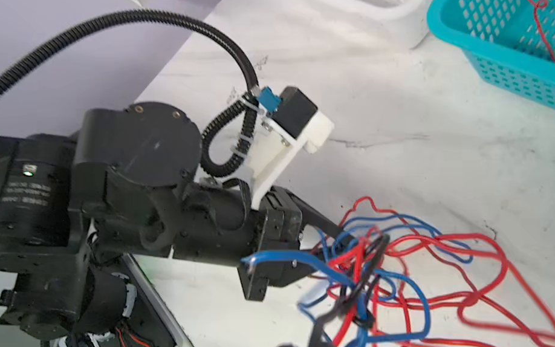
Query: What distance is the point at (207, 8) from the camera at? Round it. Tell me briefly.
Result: The point at (207, 8) has a depth from the camera of 74 centimeters.
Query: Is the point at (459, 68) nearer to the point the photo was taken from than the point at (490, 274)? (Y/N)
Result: N
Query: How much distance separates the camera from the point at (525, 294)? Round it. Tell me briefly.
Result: Seen from the camera, the point at (525, 294) lies at a depth of 34 centimeters.
